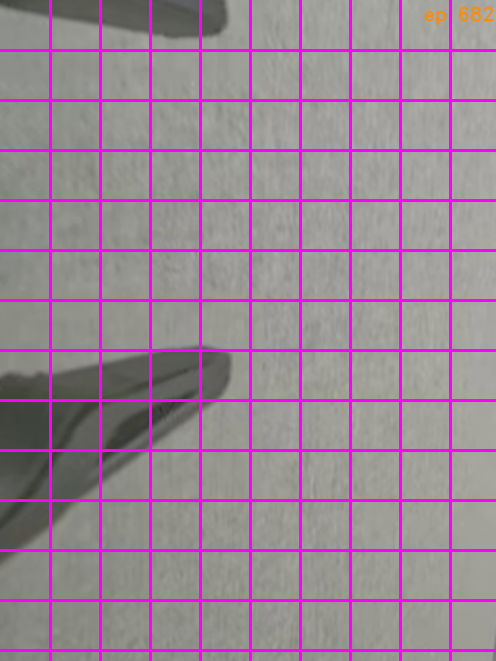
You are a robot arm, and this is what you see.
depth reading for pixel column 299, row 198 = 20 cm
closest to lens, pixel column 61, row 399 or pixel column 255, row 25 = pixel column 61, row 399
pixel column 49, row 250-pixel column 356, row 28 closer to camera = pixel column 49, row 250
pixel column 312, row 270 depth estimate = 22 cm
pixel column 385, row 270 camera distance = 25 cm
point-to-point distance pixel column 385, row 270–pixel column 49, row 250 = 12 cm
